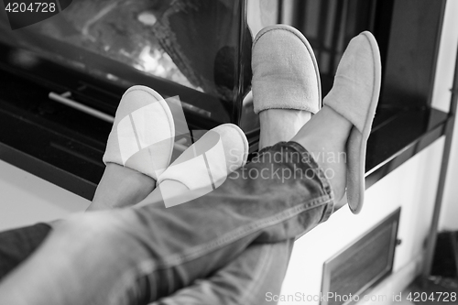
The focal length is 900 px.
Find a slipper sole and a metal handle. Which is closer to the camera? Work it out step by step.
Slipper sole: pixel (363, 136), depth ≈ 127.4 cm
Metal handle: pixel (99, 114), depth ≈ 159.9 cm
Depths: 127.4 < 159.9
Answer: slipper sole
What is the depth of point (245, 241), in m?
1.086
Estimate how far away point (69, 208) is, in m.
1.487
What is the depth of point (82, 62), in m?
1.626
